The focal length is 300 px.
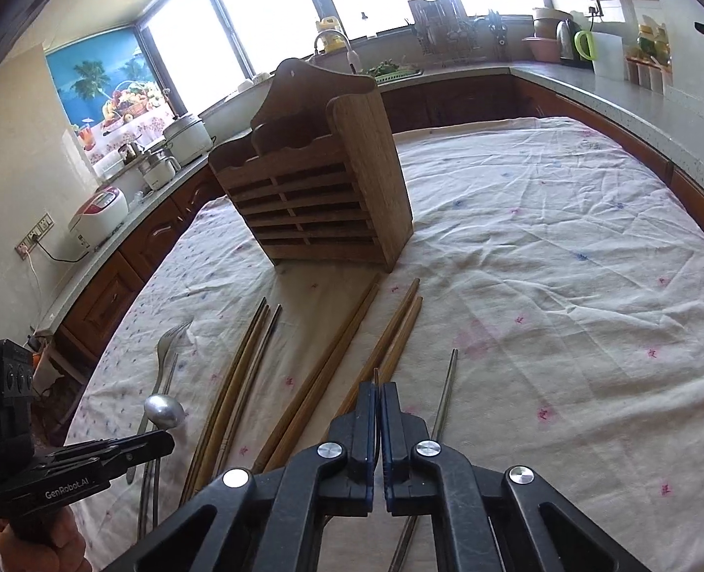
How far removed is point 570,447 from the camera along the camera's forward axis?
101mm

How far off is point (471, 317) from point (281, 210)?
0.568 feet

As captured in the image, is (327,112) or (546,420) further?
(327,112)

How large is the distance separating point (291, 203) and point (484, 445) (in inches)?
8.40

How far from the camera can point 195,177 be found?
1266mm

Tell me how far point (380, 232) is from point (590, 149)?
0.334 meters

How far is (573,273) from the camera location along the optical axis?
0.171 m

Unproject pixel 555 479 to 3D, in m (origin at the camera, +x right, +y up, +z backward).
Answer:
(0.092, -0.087, -0.094)

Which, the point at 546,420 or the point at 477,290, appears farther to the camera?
the point at 477,290

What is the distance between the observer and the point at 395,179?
0.230 meters

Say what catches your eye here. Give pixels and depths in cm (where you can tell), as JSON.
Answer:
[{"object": "slatted wooden utensil holder", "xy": [317, 194], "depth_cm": 21.8}, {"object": "fork", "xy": [375, 375]}, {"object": "metal chopstick", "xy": [446, 392], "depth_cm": 15.1}]

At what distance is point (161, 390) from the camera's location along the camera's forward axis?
9.35 inches

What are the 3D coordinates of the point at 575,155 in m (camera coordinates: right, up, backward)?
(0.276, 0.173, -0.281)

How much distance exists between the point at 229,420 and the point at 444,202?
270 mm

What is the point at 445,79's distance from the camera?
0.917 meters

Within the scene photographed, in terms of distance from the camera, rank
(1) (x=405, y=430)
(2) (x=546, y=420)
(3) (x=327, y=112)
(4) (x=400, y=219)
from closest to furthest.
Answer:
(1) (x=405, y=430), (2) (x=546, y=420), (3) (x=327, y=112), (4) (x=400, y=219)

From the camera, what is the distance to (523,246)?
0.677 ft

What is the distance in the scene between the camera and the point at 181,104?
1801 mm
